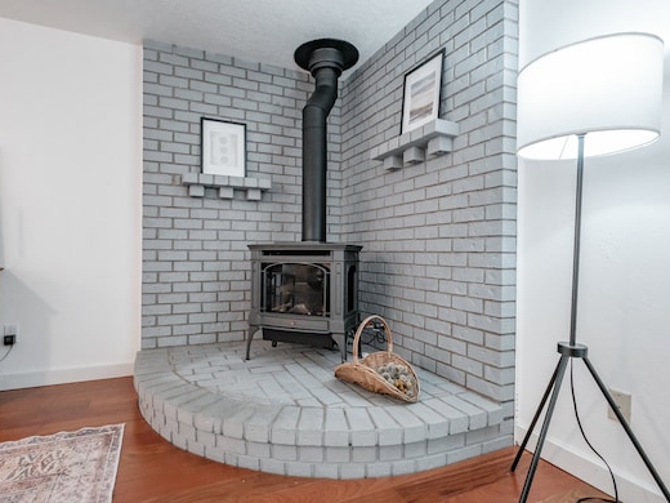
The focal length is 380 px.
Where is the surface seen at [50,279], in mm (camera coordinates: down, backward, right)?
(187, -2444, -1920)

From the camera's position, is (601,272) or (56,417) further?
(56,417)

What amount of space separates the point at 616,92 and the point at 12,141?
3165mm

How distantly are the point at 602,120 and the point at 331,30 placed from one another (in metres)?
1.91

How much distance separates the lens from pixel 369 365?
1936mm

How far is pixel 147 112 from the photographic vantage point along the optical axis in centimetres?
259

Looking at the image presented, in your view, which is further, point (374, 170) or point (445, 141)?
point (374, 170)

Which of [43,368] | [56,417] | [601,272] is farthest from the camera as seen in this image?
[43,368]

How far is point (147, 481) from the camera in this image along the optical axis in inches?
57.1

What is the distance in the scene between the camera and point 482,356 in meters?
1.87

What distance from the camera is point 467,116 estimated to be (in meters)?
1.98

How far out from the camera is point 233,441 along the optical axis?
1.59m

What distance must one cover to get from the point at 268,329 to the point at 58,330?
146 centimetres

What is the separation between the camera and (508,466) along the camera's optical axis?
1656 mm

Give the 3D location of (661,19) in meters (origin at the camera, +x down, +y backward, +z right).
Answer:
(-0.79, -1.34, 1.11)

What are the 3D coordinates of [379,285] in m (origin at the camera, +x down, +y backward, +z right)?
(0.24, -2.68, 0.31)

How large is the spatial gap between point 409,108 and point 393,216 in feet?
2.22

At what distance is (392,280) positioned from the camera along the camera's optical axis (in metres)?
2.54

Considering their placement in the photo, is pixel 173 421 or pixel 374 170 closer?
pixel 173 421

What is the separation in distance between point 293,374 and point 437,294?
0.92 meters

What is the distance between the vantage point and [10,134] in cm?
233

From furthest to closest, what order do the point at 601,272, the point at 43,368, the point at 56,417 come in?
the point at 43,368 > the point at 56,417 > the point at 601,272

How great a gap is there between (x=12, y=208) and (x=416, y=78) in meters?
2.71
